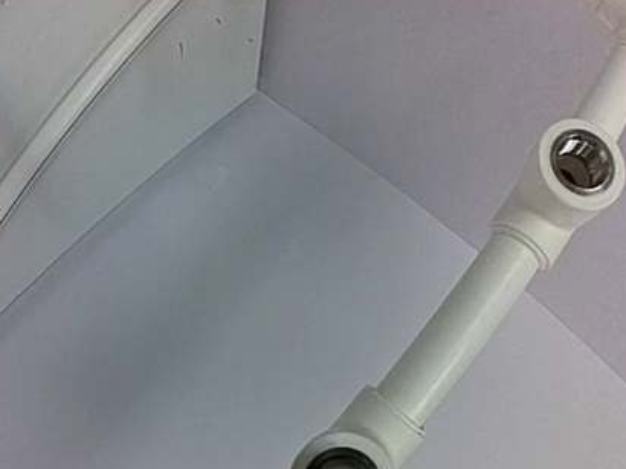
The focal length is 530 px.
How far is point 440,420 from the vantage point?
0.64 meters

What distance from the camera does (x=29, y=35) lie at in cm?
37.4

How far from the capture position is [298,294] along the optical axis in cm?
68.5

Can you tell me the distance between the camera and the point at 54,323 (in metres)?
0.61

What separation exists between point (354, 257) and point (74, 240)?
37.9 cm

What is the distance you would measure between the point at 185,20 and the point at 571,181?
48.4 centimetres

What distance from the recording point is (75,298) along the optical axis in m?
0.63

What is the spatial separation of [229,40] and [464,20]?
0.30 metres

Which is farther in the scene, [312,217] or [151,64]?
[312,217]

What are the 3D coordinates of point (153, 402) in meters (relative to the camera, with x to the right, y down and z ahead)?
(-0.191, 0.201, 0.589)

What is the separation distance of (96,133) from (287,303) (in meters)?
0.32

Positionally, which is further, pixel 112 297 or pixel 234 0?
pixel 112 297

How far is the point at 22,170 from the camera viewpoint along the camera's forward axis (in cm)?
46.3

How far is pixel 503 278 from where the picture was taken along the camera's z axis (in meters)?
0.20

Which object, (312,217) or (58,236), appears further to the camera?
(312,217)

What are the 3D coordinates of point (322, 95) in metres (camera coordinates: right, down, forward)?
(0.016, -0.204, 0.755)

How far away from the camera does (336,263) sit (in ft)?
2.35

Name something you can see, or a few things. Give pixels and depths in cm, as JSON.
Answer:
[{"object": "white tee", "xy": [390, 425], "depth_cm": 18.4}]
